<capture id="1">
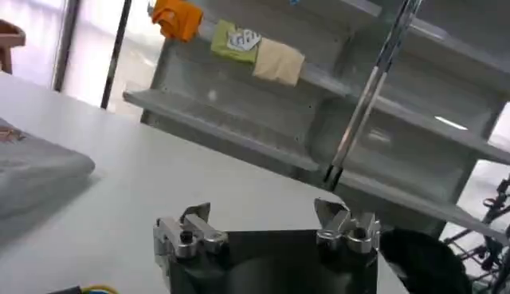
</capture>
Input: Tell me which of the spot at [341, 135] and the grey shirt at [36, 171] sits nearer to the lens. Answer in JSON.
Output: {"value": "grey shirt at [36, 171]"}
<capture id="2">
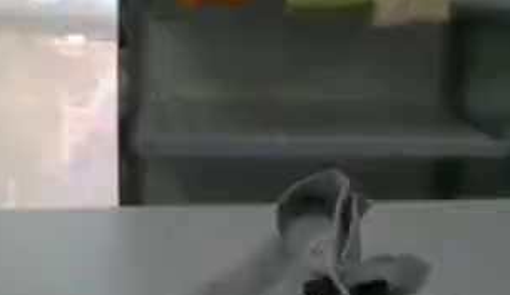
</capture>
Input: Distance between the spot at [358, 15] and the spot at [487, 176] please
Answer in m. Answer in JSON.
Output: {"value_m": 0.643}
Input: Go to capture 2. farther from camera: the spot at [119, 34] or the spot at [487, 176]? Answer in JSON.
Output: {"value": "spot at [487, 176]"}
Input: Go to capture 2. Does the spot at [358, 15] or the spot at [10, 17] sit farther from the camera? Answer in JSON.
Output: {"value": "spot at [10, 17]"}
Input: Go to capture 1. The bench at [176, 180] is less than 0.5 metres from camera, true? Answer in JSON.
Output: {"value": true}
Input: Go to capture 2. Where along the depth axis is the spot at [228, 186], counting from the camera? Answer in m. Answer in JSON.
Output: {"value_m": 1.589}
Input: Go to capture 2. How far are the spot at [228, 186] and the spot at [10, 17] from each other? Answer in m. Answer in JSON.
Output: {"value_m": 0.778}
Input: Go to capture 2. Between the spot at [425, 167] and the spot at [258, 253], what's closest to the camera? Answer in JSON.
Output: {"value": "spot at [258, 253]"}
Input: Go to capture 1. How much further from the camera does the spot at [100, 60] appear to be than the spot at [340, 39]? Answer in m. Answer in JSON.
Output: {"value_m": 0.248}
